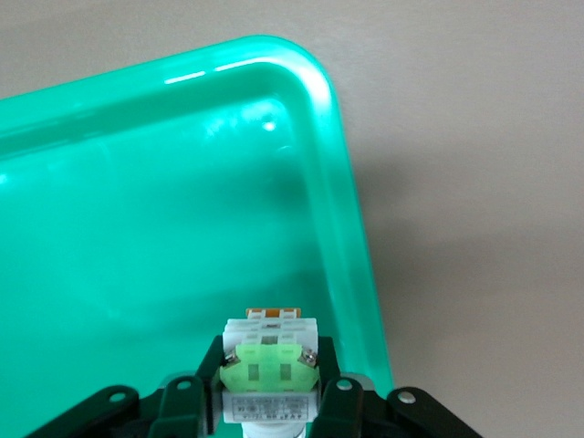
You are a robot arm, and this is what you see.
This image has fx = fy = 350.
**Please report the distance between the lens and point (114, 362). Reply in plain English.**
Point (114, 362) has a depth from the camera of 24.4 cm.

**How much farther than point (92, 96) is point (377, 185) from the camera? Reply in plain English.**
Measured from the camera, point (377, 185) sits behind point (92, 96) by 3.7 cm.

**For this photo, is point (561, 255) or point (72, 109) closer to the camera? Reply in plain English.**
Between point (72, 109) and point (561, 255), the nearer to the camera turns out to be point (72, 109).

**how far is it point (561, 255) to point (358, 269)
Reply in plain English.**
The distance separating point (561, 255) and point (358, 269) is roughly 13.4 cm.

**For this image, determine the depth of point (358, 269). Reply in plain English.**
The distance from the camera to point (358, 269) is 19.8 cm.

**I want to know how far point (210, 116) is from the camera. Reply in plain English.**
The z-distance from the camera to point (210, 116) is 19.9 cm.

